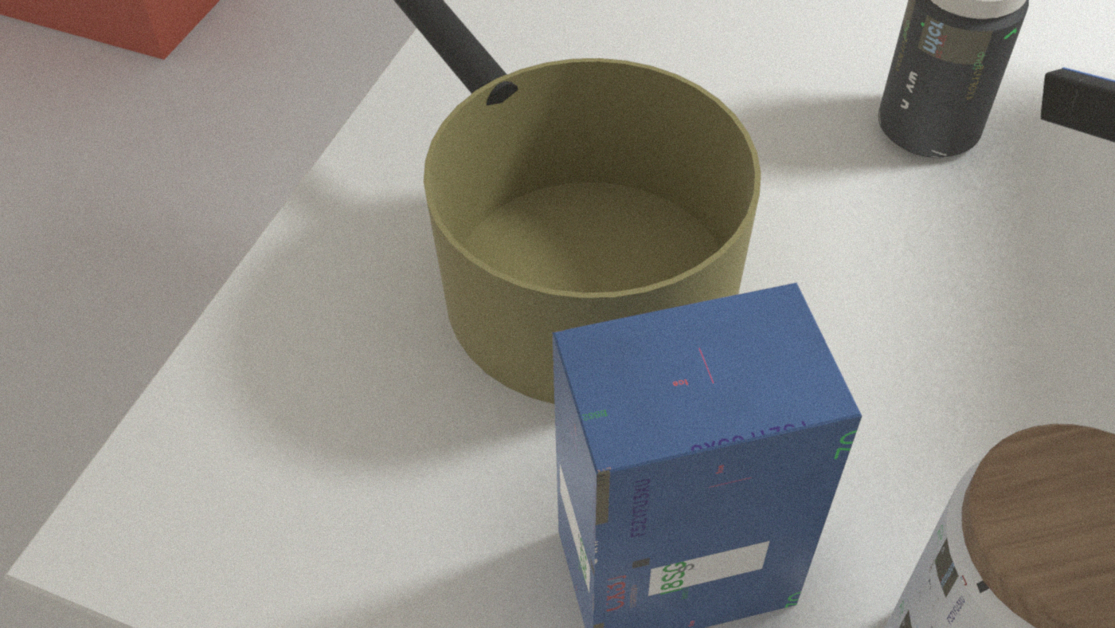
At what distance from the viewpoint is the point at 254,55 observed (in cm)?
200.2

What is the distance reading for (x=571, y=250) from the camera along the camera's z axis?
67.4 centimetres

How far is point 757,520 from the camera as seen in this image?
1.509 ft

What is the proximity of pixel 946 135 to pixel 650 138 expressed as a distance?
18.3cm

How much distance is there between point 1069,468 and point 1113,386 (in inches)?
9.10

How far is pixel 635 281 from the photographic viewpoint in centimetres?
65.9

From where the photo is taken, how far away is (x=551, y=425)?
0.605 m

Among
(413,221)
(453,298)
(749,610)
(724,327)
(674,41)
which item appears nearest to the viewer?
(724,327)

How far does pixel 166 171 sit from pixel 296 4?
0.446m

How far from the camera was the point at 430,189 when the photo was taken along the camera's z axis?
57.9 cm

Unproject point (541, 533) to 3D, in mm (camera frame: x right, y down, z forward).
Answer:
(-8, 107, 566)

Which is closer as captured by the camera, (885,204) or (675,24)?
(885,204)

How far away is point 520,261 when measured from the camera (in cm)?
67.0

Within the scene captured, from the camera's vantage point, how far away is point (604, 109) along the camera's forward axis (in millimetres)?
663

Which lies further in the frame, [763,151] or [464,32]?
[763,151]

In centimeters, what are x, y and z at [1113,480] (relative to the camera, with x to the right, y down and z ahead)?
(19.6, 5.9, 41.0)

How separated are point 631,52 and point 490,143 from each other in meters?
0.181
